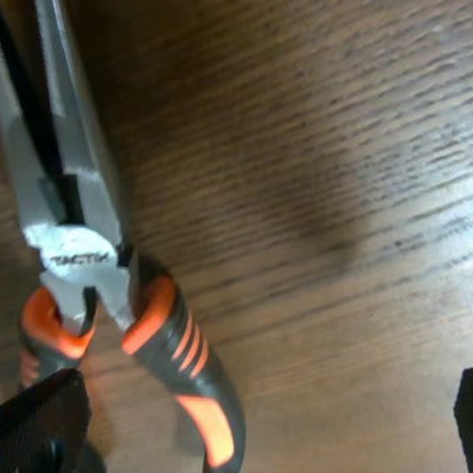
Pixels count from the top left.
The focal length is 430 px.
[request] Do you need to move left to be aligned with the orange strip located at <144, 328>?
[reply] yes
